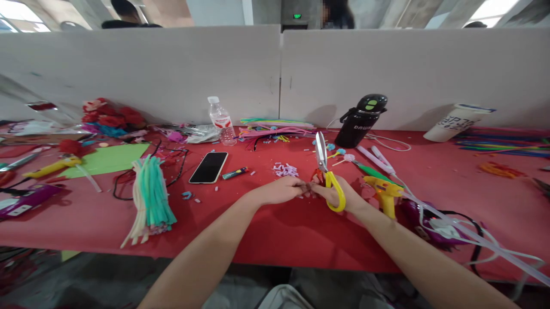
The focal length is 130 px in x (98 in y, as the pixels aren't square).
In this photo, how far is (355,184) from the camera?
14.96 inches

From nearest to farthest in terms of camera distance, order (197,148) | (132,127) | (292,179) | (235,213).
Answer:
1. (235,213)
2. (292,179)
3. (197,148)
4. (132,127)

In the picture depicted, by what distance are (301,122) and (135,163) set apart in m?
0.635

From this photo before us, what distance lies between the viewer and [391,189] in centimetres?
27.3

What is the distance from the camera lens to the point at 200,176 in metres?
0.395

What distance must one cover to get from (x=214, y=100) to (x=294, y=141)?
0.338 metres

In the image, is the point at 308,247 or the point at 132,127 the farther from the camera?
the point at 132,127

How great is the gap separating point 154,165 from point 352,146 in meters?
0.672

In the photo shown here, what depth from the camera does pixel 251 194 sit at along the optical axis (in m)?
0.247

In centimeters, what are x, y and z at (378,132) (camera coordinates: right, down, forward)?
(49.1, -13.9, 62.4)

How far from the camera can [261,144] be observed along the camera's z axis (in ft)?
1.758

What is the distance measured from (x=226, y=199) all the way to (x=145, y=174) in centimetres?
23.9

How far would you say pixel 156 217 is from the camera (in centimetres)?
26.7

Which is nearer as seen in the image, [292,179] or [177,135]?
[292,179]

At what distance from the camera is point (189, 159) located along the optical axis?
46.7 centimetres

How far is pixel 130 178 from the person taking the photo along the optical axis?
0.407 meters

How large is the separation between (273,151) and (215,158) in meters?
0.207

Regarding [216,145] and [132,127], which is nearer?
[216,145]

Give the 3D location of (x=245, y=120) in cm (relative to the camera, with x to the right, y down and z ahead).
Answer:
(-12.4, -19.7, 57.5)

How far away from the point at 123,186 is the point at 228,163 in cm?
29.4

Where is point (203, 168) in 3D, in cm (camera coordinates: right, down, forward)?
(-22.5, 5.7, 42.5)

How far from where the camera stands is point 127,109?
1.911 ft

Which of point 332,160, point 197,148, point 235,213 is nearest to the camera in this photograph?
point 235,213
